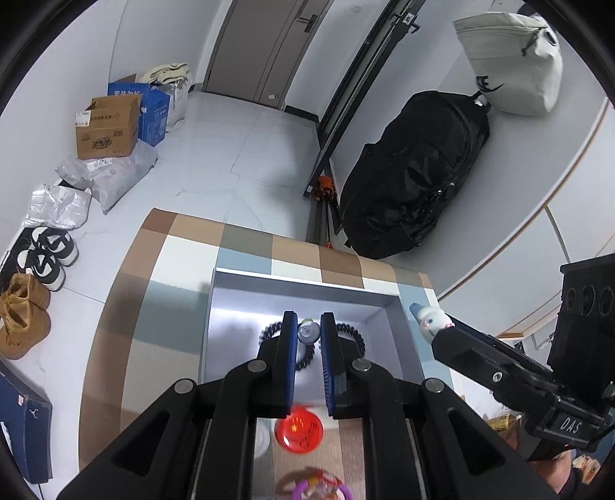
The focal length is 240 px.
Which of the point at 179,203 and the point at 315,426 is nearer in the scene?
the point at 315,426

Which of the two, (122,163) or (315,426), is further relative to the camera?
(122,163)

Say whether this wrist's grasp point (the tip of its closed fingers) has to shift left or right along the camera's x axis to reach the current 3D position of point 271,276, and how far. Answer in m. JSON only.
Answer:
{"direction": "left", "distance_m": 0.027}

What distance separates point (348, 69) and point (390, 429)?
2280 millimetres

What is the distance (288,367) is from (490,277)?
551 millimetres

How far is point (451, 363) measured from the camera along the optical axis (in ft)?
0.301

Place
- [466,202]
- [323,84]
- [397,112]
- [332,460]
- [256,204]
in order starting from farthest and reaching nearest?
[323,84], [256,204], [397,112], [466,202], [332,460]

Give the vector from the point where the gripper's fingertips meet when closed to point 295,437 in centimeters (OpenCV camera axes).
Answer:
(-0.9, 11.1, 2.7)

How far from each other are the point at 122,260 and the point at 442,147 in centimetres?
89.4

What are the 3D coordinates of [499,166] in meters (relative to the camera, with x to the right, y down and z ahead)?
(0.394, -0.196, 0.335)

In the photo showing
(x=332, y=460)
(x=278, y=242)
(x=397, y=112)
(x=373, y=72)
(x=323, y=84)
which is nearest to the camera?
(x=332, y=460)

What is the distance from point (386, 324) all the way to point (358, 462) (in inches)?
5.88

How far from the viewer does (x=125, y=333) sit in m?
0.154

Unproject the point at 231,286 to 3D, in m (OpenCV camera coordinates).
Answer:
(-0.061, 0.020, 0.185)

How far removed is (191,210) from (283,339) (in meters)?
0.880

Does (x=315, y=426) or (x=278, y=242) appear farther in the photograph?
(x=278, y=242)

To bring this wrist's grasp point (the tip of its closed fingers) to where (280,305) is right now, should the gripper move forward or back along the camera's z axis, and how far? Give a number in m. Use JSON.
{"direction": "forward", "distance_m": 0.085}

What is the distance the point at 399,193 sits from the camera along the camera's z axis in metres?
0.448

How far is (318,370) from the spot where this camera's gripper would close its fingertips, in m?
0.106

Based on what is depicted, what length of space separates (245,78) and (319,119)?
0.861 metres

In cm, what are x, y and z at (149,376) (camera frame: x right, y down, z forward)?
(-12.8, 9.3, 14.5)

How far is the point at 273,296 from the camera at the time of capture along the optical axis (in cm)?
20.3

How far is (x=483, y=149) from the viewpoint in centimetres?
37.1

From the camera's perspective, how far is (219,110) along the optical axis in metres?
1.521

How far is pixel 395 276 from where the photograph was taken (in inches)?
13.77

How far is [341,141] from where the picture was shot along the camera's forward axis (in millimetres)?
1263

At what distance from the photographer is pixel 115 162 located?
0.629 metres
